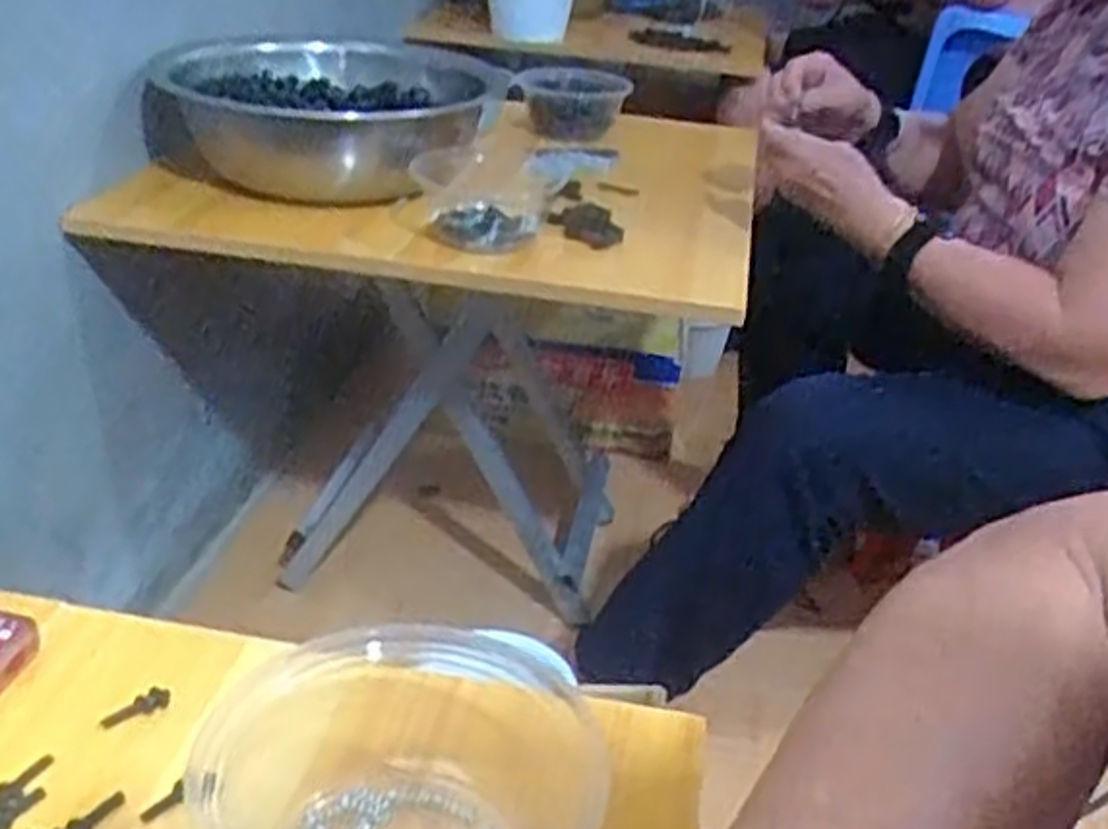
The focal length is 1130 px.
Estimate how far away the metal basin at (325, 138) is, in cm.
113.1
